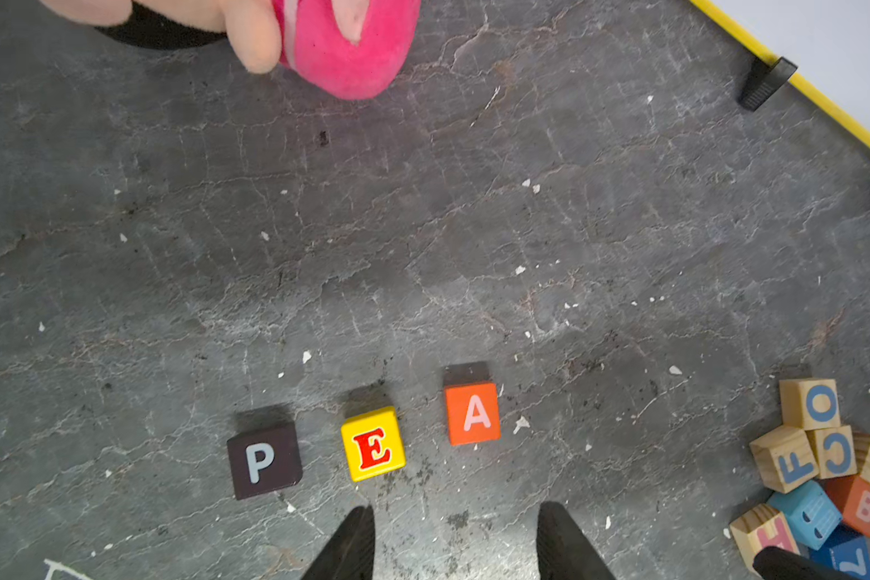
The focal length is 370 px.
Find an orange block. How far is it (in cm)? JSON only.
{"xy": [470, 400], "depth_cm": 21.2}
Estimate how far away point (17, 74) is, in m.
0.20
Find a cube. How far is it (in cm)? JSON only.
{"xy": [808, 396], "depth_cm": 24.8}
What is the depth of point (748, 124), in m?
0.27
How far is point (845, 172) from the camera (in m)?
0.28
